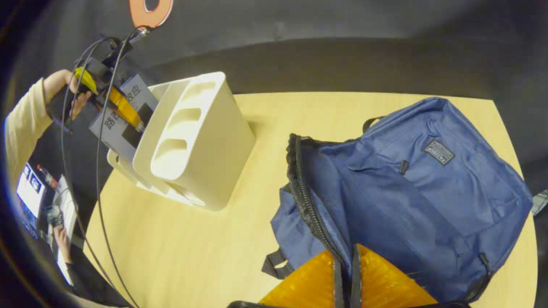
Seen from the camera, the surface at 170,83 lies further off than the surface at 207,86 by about 86 millimeters.
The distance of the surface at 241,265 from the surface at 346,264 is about 320 millimeters.
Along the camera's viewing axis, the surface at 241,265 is 372 millimeters out.
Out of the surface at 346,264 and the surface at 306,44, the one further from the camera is the surface at 306,44.
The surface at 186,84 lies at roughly 510 millimeters from the camera.
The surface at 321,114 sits 533 millimeters from the camera.
